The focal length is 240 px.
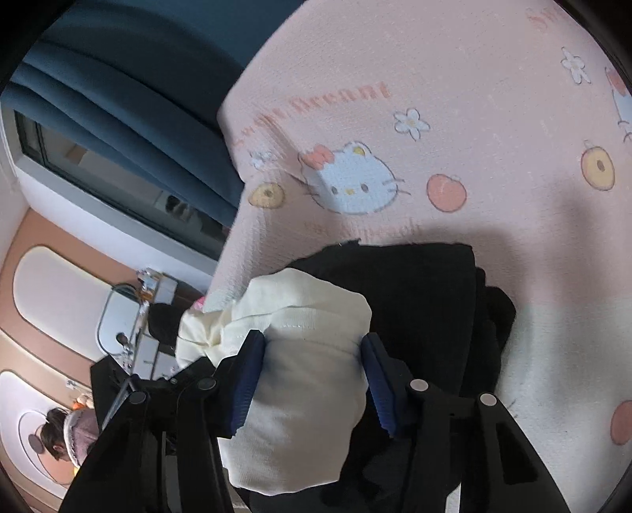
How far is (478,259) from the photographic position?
305 mm

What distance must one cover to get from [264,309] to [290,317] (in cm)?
2.2

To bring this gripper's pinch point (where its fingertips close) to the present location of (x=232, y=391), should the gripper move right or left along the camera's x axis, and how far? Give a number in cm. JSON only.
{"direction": "left", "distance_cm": 3.1}

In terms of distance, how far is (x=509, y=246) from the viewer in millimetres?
271

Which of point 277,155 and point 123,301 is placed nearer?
point 277,155

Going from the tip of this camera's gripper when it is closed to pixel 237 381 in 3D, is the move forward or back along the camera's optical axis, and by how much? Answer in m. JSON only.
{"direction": "back", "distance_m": 0.048}

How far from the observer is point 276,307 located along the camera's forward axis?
0.129 metres

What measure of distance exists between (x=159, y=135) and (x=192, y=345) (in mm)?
365

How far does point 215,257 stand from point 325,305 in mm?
1406

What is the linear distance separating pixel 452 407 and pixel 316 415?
0.208ft

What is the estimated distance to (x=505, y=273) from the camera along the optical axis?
27.1cm

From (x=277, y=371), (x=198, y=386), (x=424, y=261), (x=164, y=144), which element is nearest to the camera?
(x=198, y=386)

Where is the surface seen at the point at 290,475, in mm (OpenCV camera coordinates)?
(-12, 98, 83)

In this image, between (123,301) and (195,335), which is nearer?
(195,335)

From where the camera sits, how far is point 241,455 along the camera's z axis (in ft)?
0.294

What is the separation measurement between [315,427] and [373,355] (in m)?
0.046

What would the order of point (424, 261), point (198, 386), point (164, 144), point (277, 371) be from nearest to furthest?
point (198, 386) < point (277, 371) < point (424, 261) < point (164, 144)

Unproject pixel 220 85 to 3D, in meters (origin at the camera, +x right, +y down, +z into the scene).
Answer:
(-0.178, -0.339, 0.329)

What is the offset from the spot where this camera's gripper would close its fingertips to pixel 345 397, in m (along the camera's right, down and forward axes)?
(0.014, 0.030, -0.017)

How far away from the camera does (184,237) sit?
4.143 feet

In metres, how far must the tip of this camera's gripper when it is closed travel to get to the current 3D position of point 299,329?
0.017

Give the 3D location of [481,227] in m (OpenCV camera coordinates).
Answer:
(0.249, -0.062, 0.302)

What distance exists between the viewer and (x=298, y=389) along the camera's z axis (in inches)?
4.11

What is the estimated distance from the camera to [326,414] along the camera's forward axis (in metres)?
0.103

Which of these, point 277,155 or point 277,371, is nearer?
point 277,371

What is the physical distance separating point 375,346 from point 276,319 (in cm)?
5.1

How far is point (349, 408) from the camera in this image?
0.112 metres
